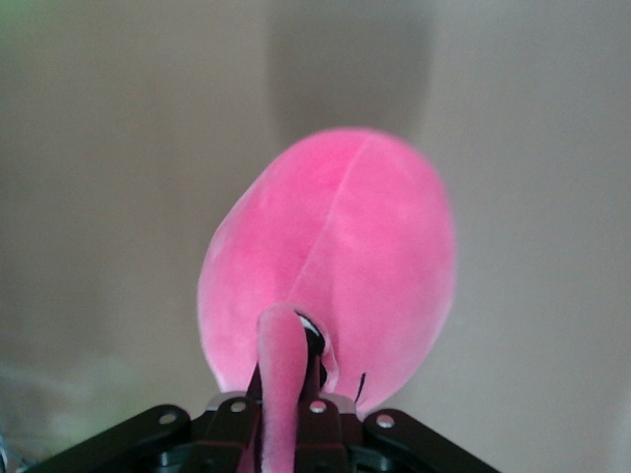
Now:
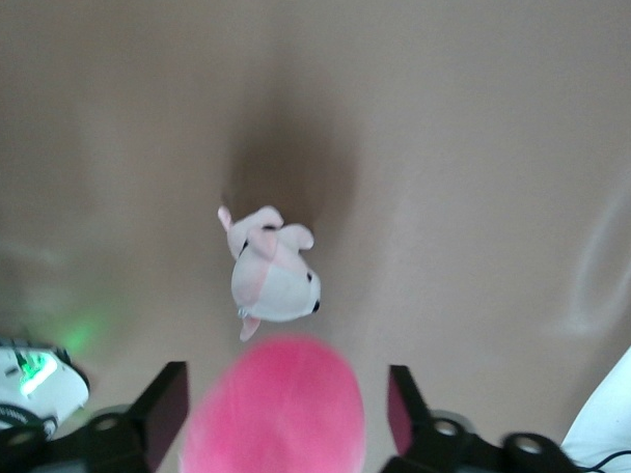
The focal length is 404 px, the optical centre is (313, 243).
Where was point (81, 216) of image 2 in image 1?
[98, 356]
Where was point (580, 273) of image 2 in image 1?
[613, 444]
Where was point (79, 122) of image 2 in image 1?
[96, 279]
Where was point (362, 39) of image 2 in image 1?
hidden
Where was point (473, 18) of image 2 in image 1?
[459, 202]
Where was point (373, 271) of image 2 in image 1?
hidden
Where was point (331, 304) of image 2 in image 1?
hidden
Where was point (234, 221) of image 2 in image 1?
hidden
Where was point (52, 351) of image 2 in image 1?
out of view
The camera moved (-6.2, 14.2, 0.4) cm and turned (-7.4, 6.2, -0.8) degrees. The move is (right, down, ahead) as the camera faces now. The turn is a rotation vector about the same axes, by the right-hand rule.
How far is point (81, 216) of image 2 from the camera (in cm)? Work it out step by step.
Same point in image 1: (98, 356)
Lens distortion: small
With the camera's turn undone = (98, 356) rotated by (7.4, -6.2, 0.8) degrees = (44, 304)
Parallax in y = 304 - 216 = 88 px
Pixels from centre = 304 - 243 = 61 px
Depth = (focal length * move down - pixels from centre * move ahead) / parallax = (404 * 14.2 - 61 * 0.4) / 88 = (5736.8 - 24.4) / 88 = 5712.4 / 88 = 64.9 cm
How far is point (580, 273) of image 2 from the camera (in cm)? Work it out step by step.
Same point in image 1: (613, 444)
Lens distortion: small
With the camera's turn undone = (613, 444) rotated by (7.4, -6.2, 0.8) degrees = (535, 375)
Parallax in y = 375 - 273 = 102 px
Pixels from centre = 375 - 243 = 132 px
Depth = (focal length * move down - pixels from centre * move ahead) / parallax = (404 * 14.2 - 132 * 0.4) / 102 = (5736.8 - 52.8) / 102 = 5684 / 102 = 55.7 cm
